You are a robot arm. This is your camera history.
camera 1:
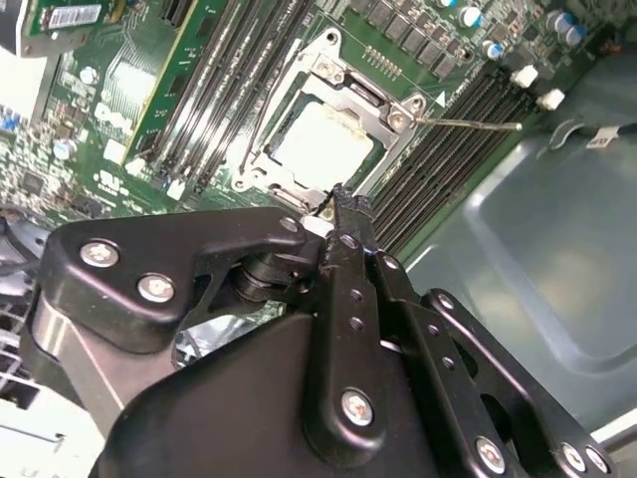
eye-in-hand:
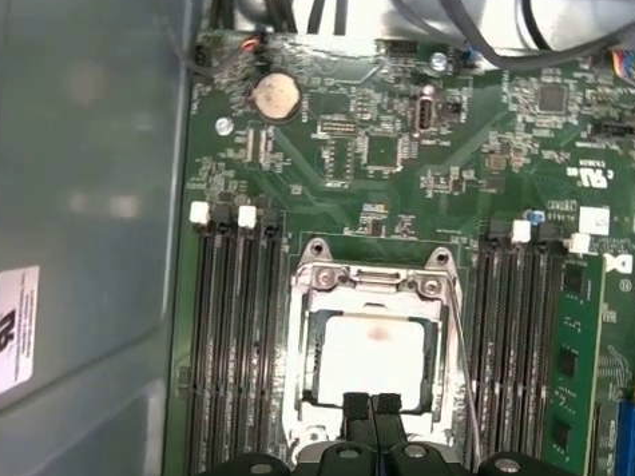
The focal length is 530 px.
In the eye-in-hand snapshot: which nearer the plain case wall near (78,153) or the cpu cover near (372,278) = plain case wall
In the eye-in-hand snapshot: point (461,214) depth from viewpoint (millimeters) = 233
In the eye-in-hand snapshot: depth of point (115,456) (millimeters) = 207
